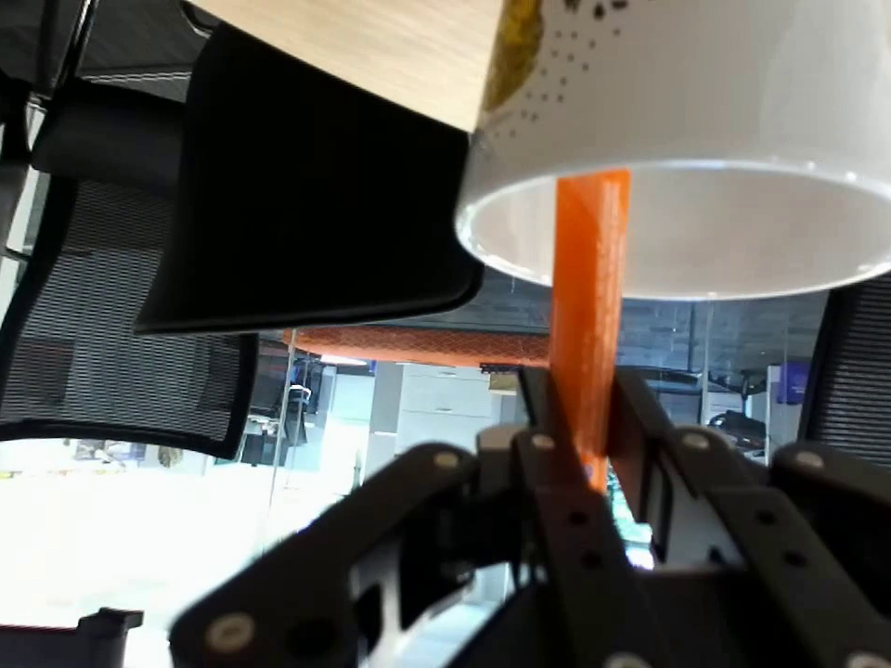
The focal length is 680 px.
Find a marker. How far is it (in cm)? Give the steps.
Location: (589, 287)
Opposite edges: (550, 327), (617, 331)
Apparent span = sqrt((617 - 550)^2 + (331 - 327)^2) = 67 px
Real span ≈ 1.4 cm
Distance from the camera = focal length * real span / apparent span = 680 * 1.4 / 67 = 14.2 cm
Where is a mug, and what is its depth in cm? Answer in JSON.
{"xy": [708, 111], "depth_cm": 10.4}
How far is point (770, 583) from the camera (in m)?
0.084
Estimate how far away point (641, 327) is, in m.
4.157
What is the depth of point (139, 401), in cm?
137.2
